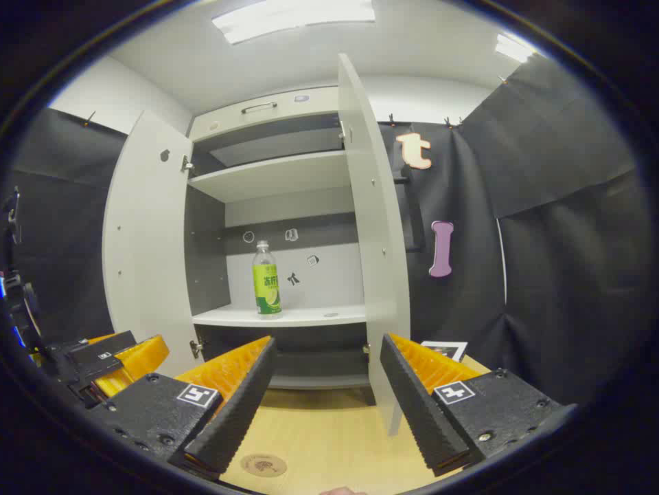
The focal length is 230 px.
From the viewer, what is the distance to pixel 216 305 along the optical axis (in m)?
0.660

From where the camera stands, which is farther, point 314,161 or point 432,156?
point 432,156

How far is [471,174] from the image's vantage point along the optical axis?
919mm

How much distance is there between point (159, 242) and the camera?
0.407m

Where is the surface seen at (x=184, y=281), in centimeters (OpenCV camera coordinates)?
(-39.5, 10.3, 49.7)

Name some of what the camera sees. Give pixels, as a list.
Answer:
- cabinet doors [373,227]

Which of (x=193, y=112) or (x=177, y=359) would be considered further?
(x=193, y=112)

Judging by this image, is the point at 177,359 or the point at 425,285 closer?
the point at 177,359

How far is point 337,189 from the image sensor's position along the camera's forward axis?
771 millimetres

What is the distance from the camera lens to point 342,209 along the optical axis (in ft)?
2.512

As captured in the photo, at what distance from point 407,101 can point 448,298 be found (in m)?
1.389

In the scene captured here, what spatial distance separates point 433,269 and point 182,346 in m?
1.022

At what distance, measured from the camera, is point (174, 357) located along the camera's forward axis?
0.377 meters

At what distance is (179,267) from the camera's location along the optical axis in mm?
482

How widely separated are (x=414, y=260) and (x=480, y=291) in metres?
0.426

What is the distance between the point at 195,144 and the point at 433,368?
0.786 meters

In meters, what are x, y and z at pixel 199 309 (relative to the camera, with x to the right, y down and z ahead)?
(-0.391, 0.209, 0.553)

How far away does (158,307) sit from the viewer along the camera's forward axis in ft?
1.226
